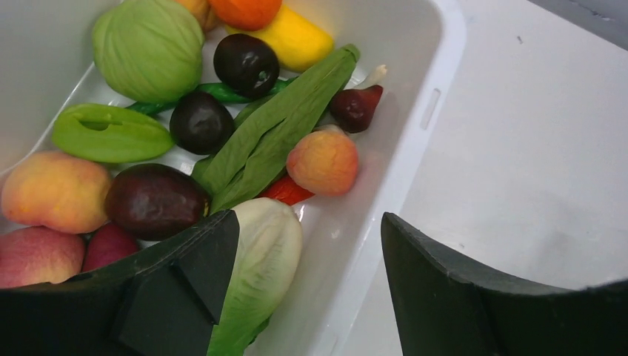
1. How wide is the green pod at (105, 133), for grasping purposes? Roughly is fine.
5 cm or so.
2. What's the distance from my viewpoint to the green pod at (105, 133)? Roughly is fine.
Around 29 cm.
